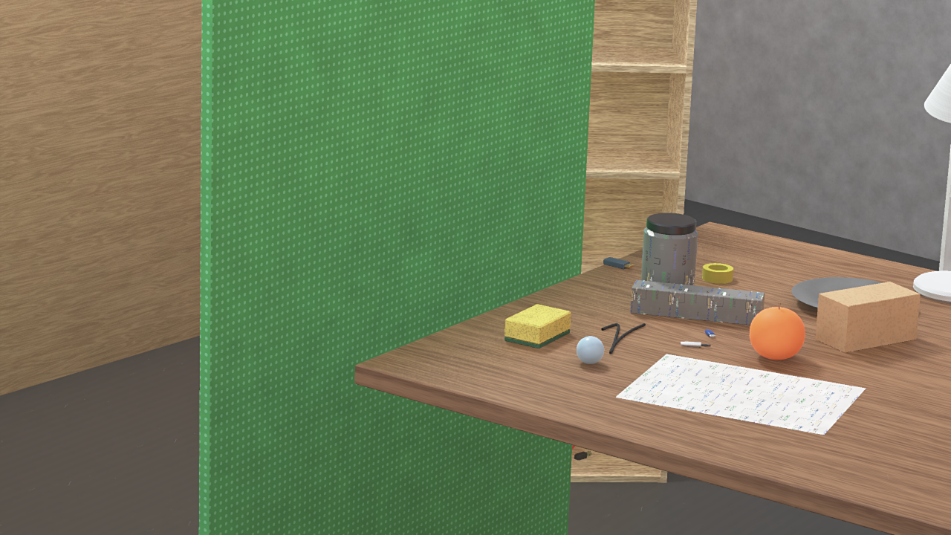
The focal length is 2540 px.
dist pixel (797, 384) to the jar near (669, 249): 39 cm
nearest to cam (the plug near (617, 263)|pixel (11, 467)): the plug near (617, 263)
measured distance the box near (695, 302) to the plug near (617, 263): 28 cm
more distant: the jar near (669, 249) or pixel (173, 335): pixel (173, 335)
